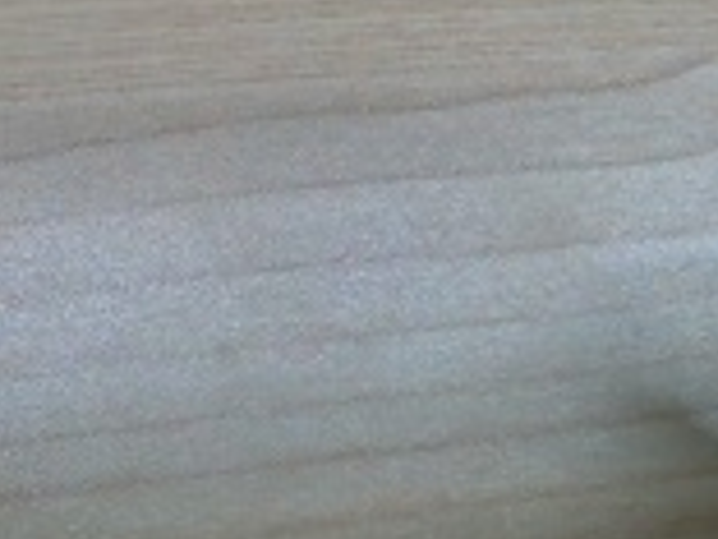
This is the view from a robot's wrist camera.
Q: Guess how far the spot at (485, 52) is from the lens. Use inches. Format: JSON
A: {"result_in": 4.8}
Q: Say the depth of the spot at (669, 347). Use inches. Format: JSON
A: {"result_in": 4.4}
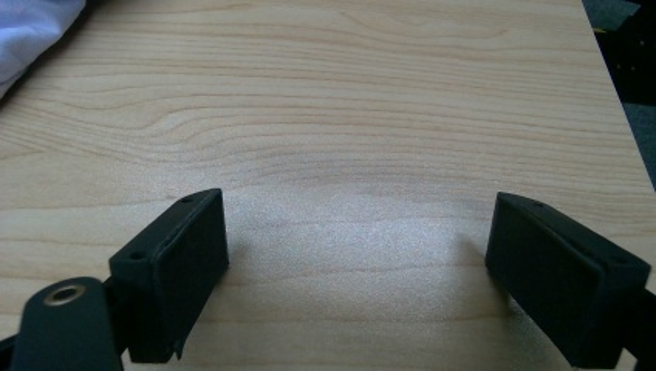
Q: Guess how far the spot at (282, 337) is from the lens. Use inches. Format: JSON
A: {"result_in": 3.6}
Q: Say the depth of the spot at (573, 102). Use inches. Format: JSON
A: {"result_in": 5.2}
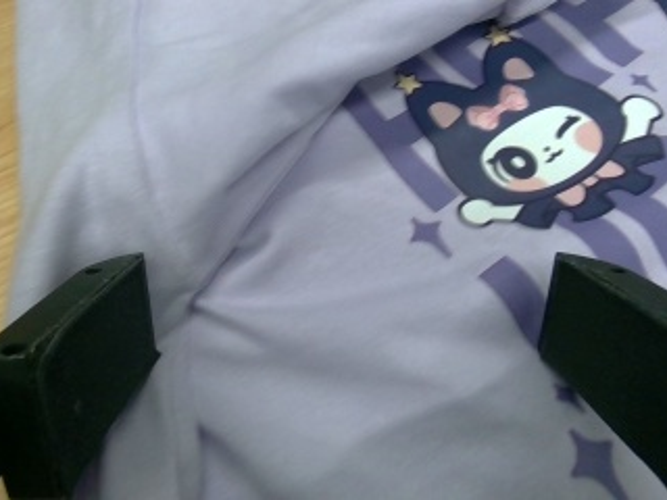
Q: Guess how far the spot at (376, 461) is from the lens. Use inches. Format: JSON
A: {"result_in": 3.2}
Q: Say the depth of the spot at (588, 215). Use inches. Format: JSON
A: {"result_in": 4.6}
